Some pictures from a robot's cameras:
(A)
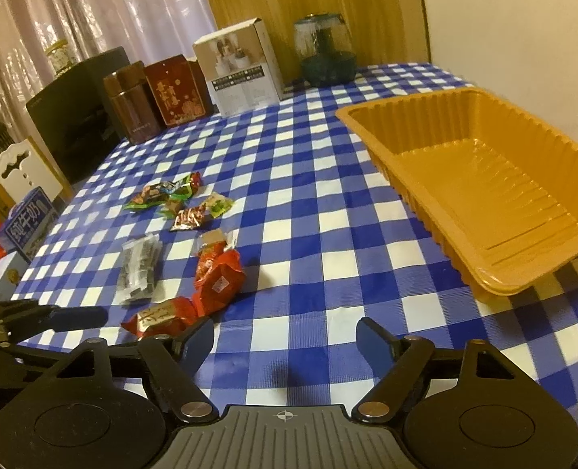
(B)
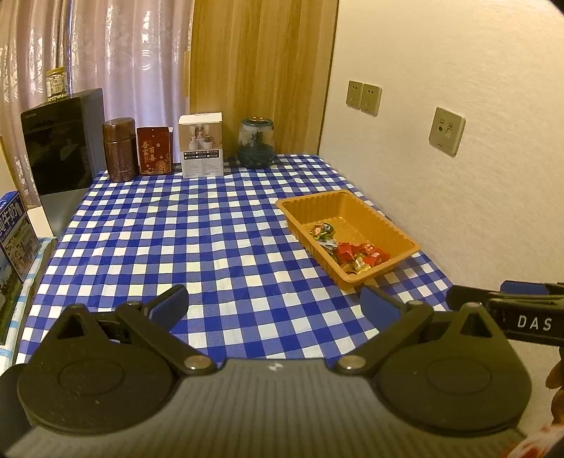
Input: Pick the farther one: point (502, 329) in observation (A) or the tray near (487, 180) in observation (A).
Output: tray near (487, 180) in observation (A)
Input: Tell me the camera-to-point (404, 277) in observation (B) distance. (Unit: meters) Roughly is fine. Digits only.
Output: 0.49
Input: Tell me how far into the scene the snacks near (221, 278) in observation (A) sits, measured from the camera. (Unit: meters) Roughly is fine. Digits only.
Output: 0.22
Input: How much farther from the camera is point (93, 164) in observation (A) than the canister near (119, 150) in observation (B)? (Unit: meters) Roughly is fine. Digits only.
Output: 0.17
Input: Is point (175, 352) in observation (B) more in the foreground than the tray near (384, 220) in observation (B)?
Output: Yes.
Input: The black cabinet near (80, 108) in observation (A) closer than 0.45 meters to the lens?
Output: No.
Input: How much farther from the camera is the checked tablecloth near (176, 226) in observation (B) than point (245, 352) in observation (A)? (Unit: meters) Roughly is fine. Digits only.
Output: 0.39
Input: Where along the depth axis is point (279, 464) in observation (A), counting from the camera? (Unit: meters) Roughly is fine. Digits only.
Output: 0.04
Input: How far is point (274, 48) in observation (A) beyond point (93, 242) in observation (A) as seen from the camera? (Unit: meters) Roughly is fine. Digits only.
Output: 0.25
